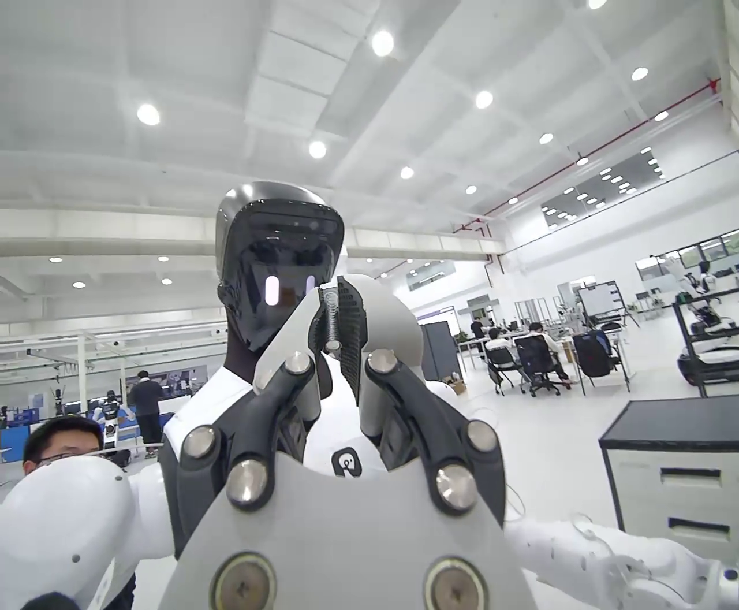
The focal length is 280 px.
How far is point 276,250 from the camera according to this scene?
1.076 feet

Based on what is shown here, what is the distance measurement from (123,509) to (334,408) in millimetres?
221

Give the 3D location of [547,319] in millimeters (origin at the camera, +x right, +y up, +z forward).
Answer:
(3907, -450, 5421)

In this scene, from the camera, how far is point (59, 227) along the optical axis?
334.6cm

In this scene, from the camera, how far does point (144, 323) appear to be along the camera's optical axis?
5.163 meters

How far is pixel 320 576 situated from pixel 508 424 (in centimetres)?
404.2

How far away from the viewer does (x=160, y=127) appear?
118.82 inches

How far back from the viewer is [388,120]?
3.503 m

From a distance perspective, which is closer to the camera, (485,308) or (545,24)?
(545,24)

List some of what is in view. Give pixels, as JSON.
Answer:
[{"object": "bolt", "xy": [329, 320]}]

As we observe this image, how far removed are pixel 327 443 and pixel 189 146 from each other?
13.593 feet

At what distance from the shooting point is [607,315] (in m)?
4.012

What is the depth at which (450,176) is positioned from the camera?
4741 millimetres

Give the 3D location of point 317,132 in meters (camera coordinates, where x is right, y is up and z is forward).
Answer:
(-0.490, 2.125, 3.512)

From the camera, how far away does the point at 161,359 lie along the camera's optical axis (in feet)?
16.574

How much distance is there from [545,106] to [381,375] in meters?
5.064

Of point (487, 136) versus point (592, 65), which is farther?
point (487, 136)

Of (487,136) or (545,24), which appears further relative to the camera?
(487,136)
